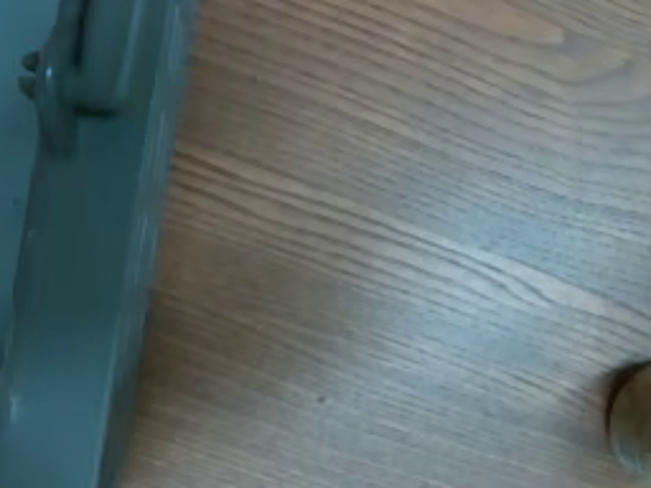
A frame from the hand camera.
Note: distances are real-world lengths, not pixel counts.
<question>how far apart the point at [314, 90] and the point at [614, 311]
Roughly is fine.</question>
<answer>0.19 meters.</answer>
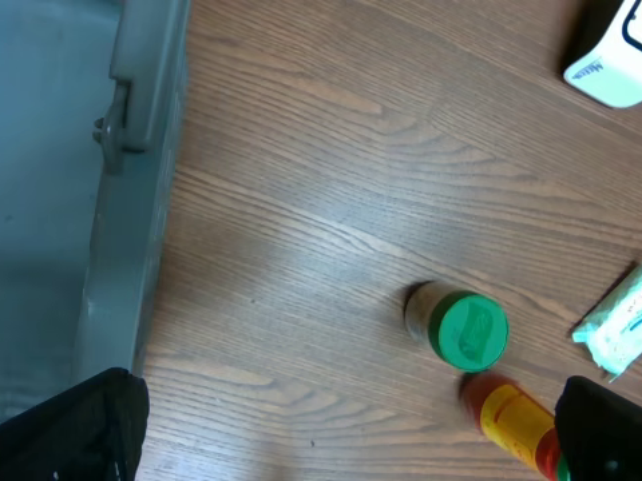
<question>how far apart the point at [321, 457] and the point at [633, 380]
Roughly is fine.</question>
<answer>0.37 meters.</answer>
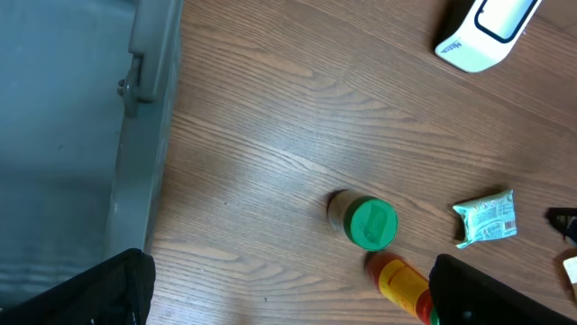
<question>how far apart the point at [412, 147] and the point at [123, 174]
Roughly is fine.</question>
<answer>0.41 meters.</answer>
